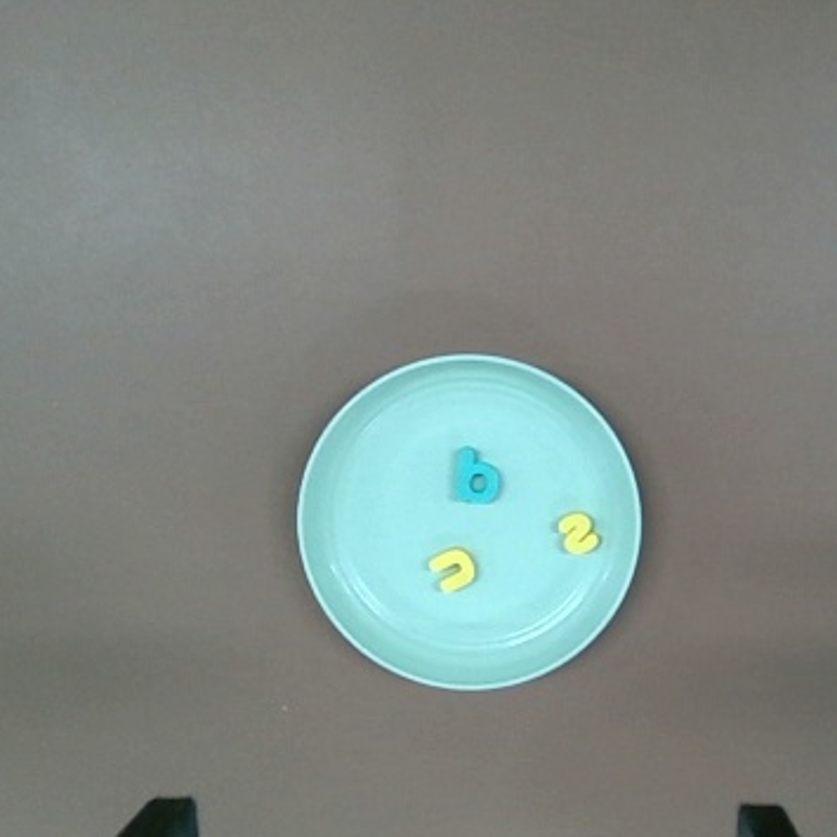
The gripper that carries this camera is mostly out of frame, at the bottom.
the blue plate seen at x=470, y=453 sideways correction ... 2.4 cm left
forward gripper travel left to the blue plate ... 38.1 cm
